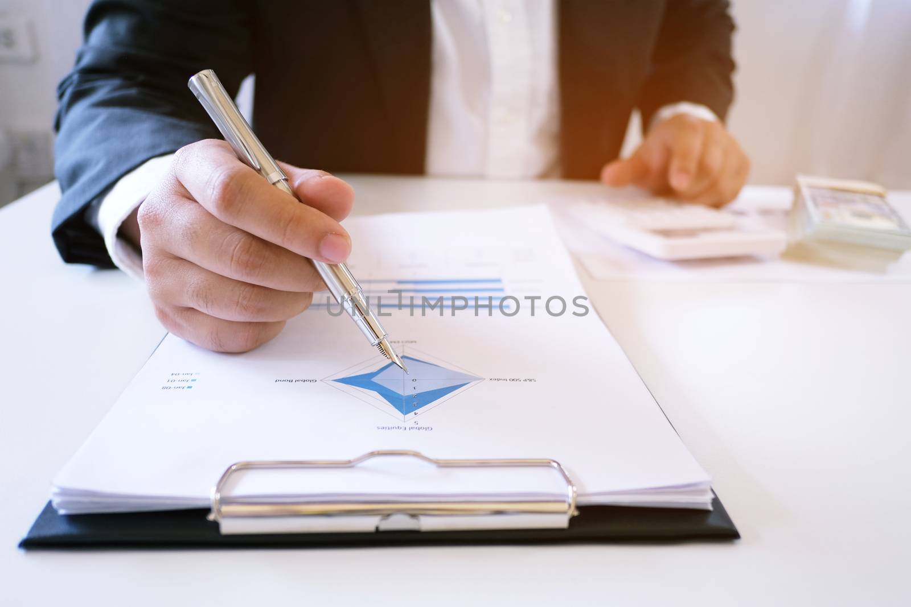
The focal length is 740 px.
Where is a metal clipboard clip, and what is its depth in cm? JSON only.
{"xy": [387, 511], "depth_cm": 22.2}
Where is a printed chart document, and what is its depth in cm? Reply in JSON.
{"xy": [448, 402], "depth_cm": 27.0}
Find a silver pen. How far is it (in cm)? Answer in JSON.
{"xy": [279, 178], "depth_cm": 27.8}
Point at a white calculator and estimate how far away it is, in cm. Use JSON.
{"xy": [676, 228], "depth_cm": 44.9}
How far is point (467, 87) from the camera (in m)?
0.618
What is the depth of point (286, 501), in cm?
22.1
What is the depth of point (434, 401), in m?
0.270
